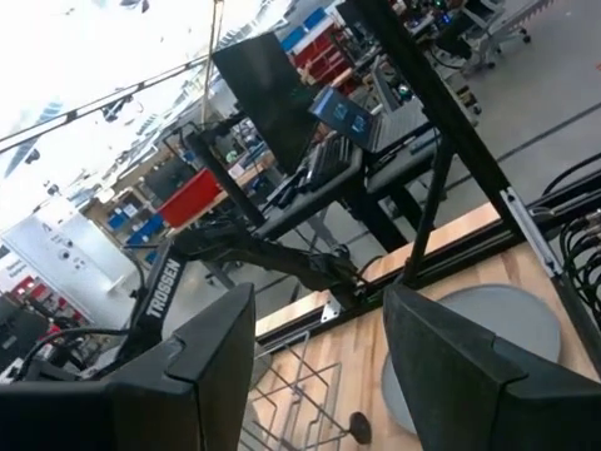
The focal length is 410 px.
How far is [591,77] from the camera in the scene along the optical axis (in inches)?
110.27

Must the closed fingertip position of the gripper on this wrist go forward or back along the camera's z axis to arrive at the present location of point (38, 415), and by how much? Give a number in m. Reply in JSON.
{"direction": "back", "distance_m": 0.076}

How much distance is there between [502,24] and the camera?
4136mm

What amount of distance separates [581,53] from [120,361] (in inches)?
153.41

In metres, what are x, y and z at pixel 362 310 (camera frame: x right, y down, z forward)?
(0.129, 0.177, 0.856)

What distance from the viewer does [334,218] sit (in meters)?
3.446

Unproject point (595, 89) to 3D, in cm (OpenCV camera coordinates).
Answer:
(188.1, -86.8, 265.3)

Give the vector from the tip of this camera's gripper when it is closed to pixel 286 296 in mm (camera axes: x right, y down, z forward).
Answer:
(-127, 561, 3224)

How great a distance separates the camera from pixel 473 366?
0.066 m

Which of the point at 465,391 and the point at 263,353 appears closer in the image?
the point at 465,391

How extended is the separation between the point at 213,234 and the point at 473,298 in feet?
1.446

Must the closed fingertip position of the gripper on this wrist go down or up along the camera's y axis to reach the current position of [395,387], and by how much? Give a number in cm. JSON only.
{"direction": "down", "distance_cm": 23.1}

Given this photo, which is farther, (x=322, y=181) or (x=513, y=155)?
(x=513, y=155)

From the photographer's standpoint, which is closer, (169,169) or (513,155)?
(513,155)

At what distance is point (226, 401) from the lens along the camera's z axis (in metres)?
0.072

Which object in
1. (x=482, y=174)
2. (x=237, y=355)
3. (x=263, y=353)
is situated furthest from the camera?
(x=263, y=353)

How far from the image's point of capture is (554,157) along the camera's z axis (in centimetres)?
238.4

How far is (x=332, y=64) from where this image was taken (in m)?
4.218

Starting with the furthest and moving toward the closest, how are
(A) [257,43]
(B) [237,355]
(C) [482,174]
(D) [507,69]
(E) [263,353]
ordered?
(D) [507,69], (A) [257,43], (E) [263,353], (C) [482,174], (B) [237,355]

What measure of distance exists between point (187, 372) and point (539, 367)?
5.4 centimetres

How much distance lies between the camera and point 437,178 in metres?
0.681

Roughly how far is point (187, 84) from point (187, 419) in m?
5.768

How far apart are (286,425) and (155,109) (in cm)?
512.2

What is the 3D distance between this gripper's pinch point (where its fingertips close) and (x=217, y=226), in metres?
0.571

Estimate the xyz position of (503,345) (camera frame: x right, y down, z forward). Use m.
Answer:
(0.036, 0.021, 0.072)

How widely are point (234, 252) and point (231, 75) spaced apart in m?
0.719

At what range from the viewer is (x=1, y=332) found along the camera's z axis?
2695mm
